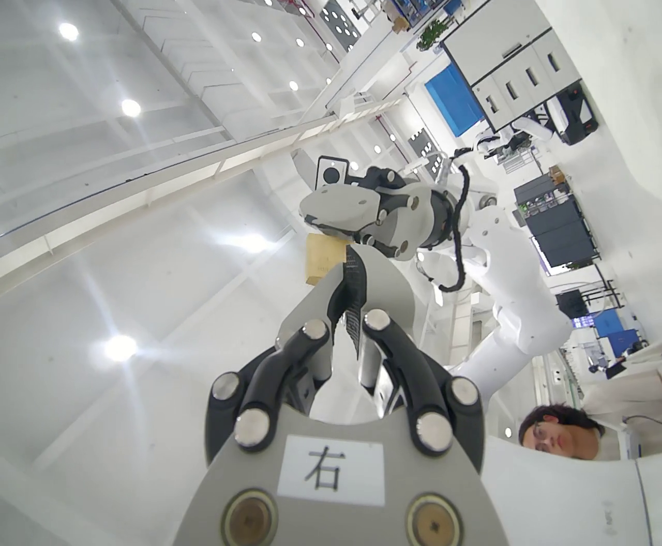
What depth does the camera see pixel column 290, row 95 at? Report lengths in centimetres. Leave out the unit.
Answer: 529.5
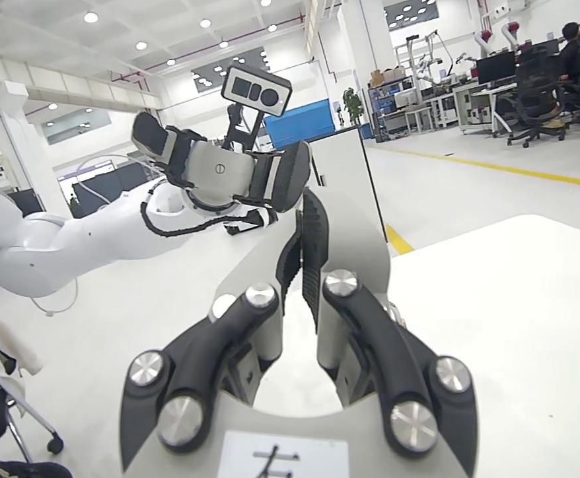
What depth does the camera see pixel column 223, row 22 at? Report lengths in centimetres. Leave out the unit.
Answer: 546.6
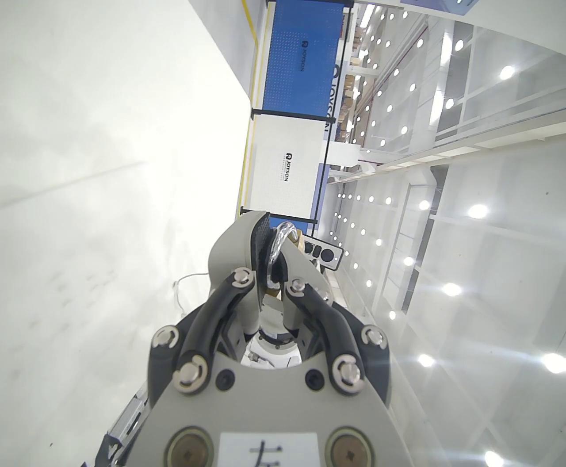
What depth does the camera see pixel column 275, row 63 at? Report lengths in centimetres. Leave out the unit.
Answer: 271.1
